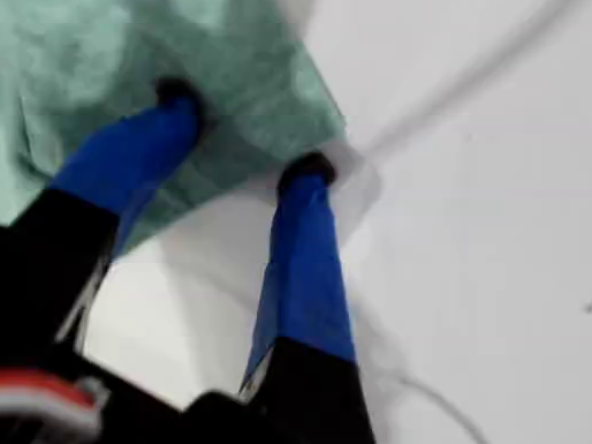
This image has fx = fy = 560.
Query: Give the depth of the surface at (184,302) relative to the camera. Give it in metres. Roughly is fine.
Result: About 0.32 metres.
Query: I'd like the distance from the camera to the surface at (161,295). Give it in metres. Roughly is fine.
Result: About 0.32 metres.
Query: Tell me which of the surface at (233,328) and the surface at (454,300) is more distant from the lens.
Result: The surface at (233,328).
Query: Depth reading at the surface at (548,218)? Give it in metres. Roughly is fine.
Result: About 0.24 metres.
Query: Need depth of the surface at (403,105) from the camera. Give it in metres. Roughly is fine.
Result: About 0.23 metres.
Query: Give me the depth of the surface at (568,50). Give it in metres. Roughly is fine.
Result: About 0.21 metres.
